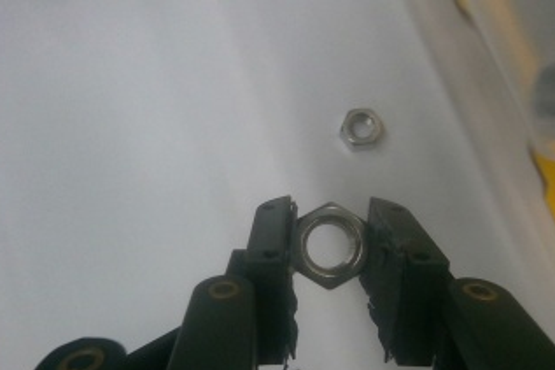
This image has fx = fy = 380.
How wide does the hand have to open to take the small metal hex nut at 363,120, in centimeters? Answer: 2.3
